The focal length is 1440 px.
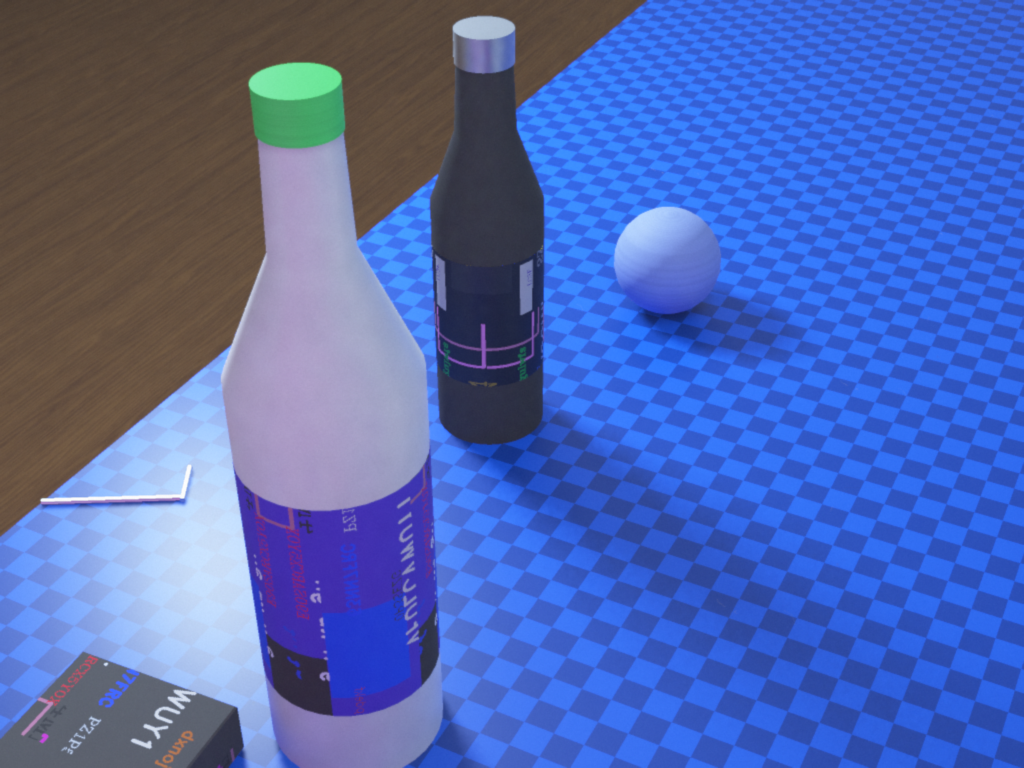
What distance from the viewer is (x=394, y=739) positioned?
605 millimetres

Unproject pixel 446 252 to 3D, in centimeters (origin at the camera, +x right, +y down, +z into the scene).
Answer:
(-3.4, -6.8, 74.1)

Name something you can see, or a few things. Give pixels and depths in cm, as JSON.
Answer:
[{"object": "bottle", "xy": [331, 457], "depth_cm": 51.1}, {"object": "hex key", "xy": [126, 499], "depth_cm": 76.1}]

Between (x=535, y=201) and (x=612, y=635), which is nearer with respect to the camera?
(x=612, y=635)

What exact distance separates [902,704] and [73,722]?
14.25 inches

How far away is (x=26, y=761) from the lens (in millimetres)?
587

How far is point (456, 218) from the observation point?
28.55 inches

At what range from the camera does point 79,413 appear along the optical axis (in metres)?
2.06

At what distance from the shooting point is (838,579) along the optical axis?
0.71 meters

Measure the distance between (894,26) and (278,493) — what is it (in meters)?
0.97

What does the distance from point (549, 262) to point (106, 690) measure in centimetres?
45.4

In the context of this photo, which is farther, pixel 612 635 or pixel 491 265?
pixel 491 265

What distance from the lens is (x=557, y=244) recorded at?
0.99 m

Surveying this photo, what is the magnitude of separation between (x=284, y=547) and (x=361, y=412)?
69mm

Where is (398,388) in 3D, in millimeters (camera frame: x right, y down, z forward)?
(-41, 2, 515)

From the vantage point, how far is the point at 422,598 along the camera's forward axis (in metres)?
0.58

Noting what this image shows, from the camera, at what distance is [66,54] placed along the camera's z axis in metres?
3.15

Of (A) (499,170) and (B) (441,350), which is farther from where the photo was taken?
(B) (441,350)
